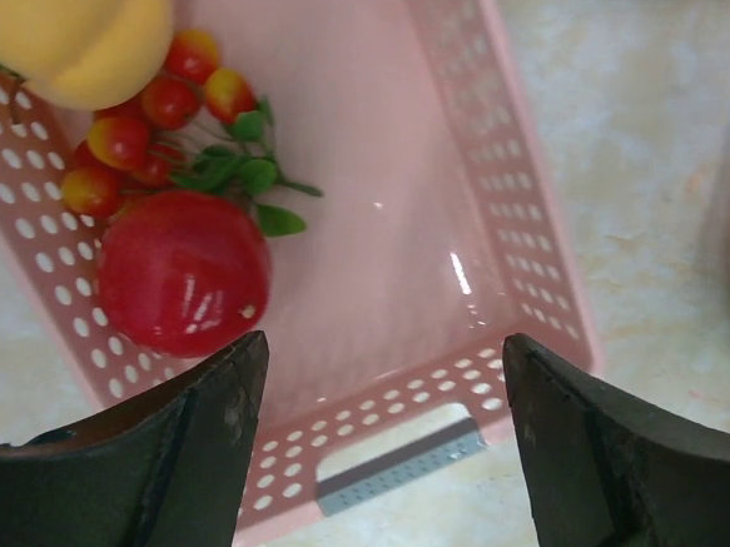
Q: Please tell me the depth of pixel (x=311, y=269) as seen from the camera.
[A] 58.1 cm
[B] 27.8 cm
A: [B]
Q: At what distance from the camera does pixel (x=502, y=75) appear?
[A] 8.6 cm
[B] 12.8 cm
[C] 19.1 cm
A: [C]
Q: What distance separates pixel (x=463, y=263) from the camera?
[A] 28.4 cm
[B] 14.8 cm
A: [A]
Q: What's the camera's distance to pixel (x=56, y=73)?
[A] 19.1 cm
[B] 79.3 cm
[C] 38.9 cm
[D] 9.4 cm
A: [A]
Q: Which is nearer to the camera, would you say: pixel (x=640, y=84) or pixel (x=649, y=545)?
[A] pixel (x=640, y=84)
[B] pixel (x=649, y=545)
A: [B]
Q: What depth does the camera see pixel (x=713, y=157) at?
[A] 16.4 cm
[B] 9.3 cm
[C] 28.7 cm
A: [C]
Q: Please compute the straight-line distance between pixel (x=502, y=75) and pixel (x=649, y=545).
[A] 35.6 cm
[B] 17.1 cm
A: [B]
